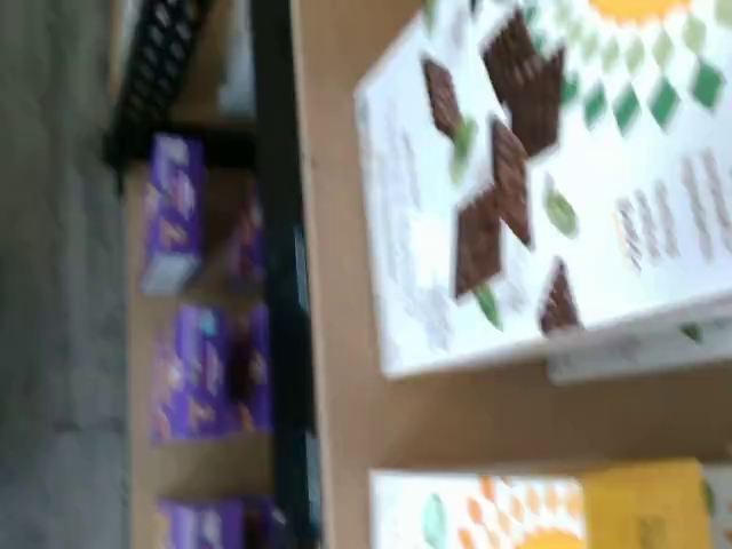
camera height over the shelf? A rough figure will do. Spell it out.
eleven inches

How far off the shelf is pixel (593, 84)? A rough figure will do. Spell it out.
six inches

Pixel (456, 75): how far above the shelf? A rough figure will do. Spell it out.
four inches

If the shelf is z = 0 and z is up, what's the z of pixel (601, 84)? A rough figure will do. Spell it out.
six inches

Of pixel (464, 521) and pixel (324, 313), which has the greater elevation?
pixel (464, 521)

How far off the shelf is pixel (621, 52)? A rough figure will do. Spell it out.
six inches

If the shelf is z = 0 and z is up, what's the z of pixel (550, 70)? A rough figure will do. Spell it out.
five inches

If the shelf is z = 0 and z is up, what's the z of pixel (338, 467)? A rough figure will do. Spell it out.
zero inches

